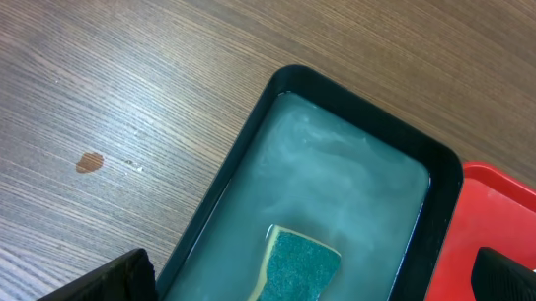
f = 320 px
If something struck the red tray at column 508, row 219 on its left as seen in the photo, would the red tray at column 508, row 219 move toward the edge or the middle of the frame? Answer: the edge
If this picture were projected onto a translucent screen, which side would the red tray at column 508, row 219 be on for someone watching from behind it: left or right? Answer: left
